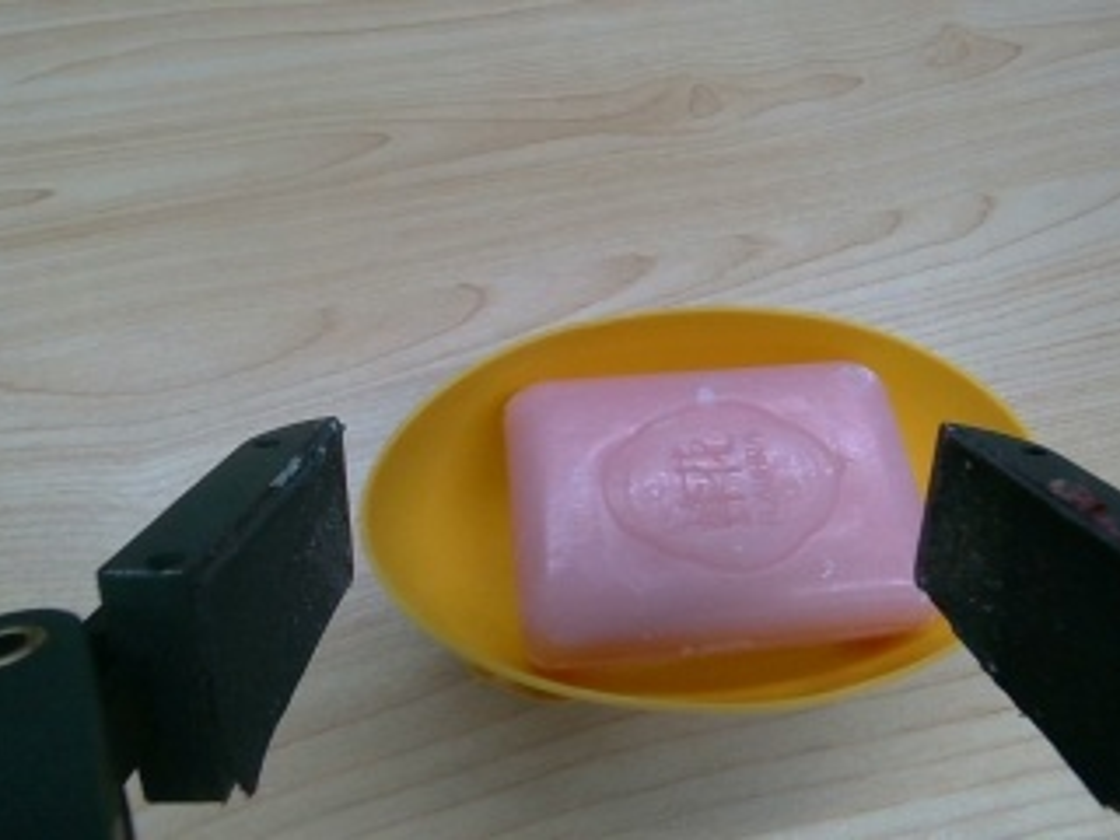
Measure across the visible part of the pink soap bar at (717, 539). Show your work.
True size ≈ 5.2 cm
Edges: (702, 371), (728, 650)
Size in pixels = √((728 - 702)² + (650 - 371)²) = 280 px
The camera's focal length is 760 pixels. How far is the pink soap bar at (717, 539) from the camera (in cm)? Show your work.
Distance = focal length × true size / size in pixels = 760 × 5.2 / 280 = 14.1 cm
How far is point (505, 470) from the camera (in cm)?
15.4
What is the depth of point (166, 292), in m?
0.210
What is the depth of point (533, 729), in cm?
17.0
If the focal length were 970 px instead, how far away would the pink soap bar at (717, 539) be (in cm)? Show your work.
Distance = focal length × true size / size in pixels = 970 × 5.2 / 280 = 18.0 cm
